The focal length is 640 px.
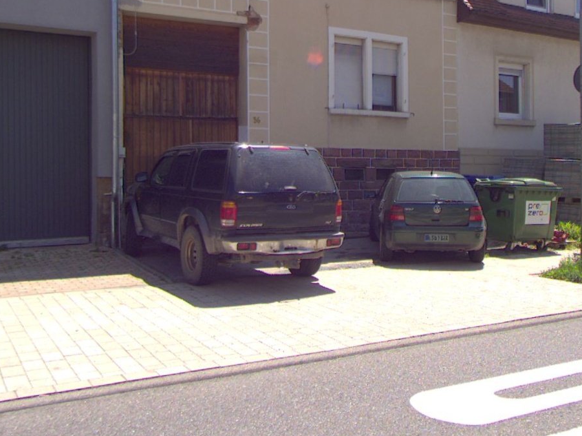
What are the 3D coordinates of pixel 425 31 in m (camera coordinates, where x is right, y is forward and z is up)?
(3.19, 14.79, 4.26)

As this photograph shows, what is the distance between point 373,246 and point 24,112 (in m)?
6.56

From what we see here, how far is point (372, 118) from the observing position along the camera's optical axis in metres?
14.1

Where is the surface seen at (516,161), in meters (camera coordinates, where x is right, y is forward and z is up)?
(5.32, 14.96, 1.29)

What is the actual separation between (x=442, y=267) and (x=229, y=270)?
10.4 feet

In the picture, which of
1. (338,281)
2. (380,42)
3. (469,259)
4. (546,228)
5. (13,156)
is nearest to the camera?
(338,281)

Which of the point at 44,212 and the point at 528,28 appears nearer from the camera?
the point at 44,212

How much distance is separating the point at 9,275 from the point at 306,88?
283 inches

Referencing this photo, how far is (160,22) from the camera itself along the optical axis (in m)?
12.0

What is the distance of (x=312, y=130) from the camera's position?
13.4 m

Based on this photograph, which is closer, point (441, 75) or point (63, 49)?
point (63, 49)

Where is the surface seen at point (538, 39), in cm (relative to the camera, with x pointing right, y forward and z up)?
(663, 1677, 462)

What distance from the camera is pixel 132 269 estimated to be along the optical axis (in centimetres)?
879

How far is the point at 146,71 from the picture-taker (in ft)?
39.3

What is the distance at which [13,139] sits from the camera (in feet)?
35.7

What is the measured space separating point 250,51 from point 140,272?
576 cm

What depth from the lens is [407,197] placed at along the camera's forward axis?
10008 millimetres

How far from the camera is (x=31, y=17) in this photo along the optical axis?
10321 millimetres

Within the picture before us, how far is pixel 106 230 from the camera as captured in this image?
11.3 meters

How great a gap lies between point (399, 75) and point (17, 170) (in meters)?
8.38

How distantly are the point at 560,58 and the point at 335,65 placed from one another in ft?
24.3

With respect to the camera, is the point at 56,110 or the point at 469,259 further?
the point at 56,110

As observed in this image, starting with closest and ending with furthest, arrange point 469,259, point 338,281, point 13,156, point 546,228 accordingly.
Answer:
point 338,281 < point 469,259 < point 13,156 < point 546,228
